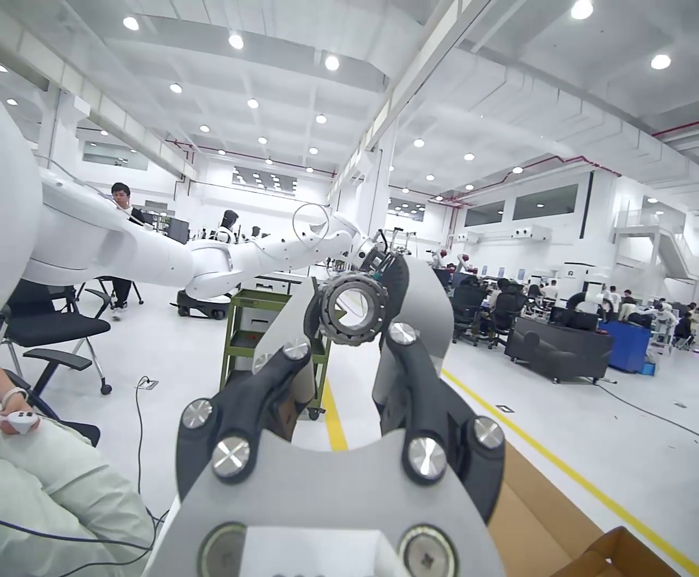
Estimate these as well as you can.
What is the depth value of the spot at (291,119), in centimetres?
501.7 centimetres
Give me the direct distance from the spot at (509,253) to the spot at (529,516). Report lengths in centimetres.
631.5 centimetres
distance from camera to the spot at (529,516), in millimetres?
403 millimetres
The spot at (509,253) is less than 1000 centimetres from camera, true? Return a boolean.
true
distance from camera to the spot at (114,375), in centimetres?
180.1 centimetres
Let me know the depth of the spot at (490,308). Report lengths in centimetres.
385.7 centimetres
